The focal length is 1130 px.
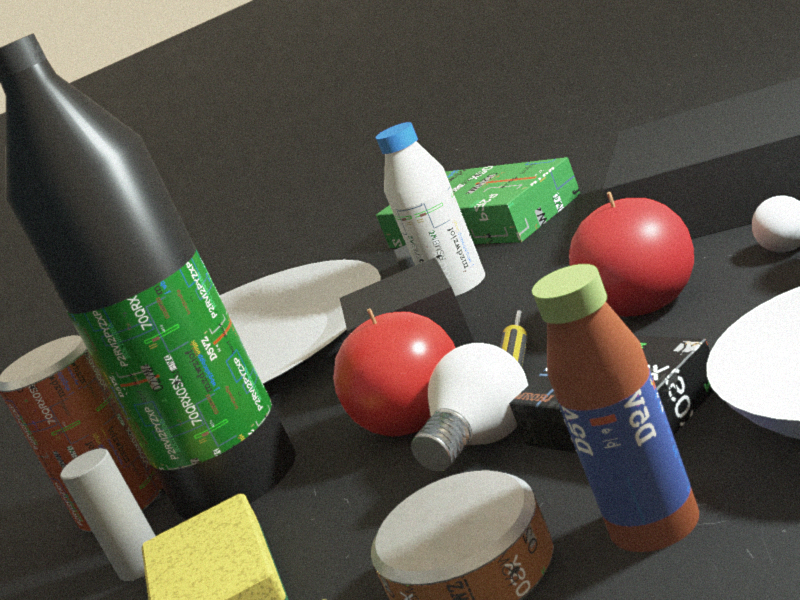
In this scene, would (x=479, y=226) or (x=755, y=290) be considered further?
(x=479, y=226)

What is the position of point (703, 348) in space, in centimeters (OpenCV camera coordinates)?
(16.6, 2.7, 61.8)

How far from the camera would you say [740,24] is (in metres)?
1.33

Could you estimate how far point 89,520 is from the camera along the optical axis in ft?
2.21

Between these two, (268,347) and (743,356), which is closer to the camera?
(743,356)

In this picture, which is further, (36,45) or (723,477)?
(36,45)

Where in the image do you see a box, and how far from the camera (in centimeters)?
(503, 200), 95.6 centimeters

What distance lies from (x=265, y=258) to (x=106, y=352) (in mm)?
540

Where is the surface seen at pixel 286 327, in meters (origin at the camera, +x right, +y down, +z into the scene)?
(-0.098, 0.024, 0.981)

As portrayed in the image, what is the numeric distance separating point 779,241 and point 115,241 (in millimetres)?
417

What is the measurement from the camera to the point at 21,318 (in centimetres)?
140.0

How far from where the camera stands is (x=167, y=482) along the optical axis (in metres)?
0.72

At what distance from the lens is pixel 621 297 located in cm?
71.5

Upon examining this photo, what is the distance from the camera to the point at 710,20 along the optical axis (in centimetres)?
140.9

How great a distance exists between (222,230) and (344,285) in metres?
0.46

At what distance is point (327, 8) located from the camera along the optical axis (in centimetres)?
345.7

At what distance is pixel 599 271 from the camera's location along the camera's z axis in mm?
714

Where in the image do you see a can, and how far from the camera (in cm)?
(464, 541), 52.4 cm

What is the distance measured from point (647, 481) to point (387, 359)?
214 millimetres
